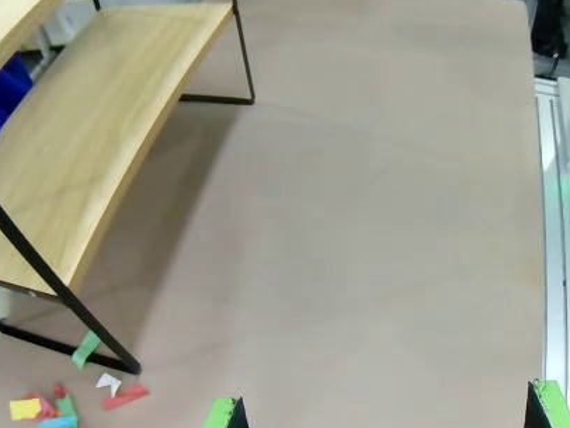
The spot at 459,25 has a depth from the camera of 80.1 cm.
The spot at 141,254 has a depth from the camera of 58.0 cm.
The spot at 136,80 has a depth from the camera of 51.7 cm.
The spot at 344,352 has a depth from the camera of 47.9 cm.
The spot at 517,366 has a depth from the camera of 44.4 cm.
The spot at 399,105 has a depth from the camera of 68.3 cm.
